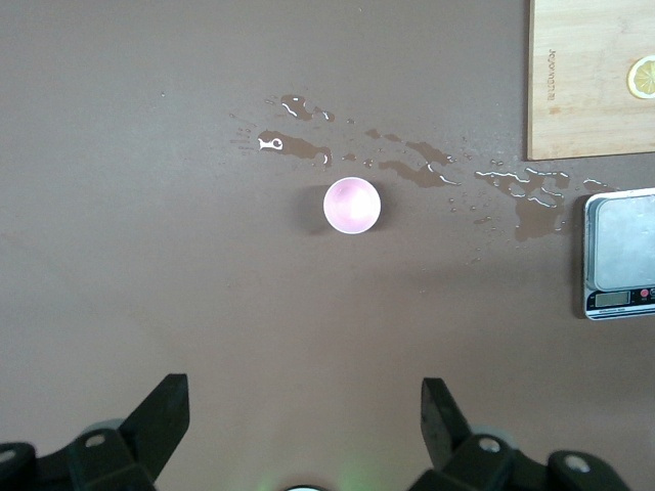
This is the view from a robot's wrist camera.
How far away along the pointing direction is the pink cup from the gripper fingertips (centimetres)? Tell me briefly.
Still 42.4 centimetres.

Do we move right or left to line up with the pink cup? Tell me briefly.
Hmm, right.

wrist camera vertical offset from the gripper axis to the pink cup
In centimetres, please. Answer in a sentence.
You need 9.2 centimetres up.

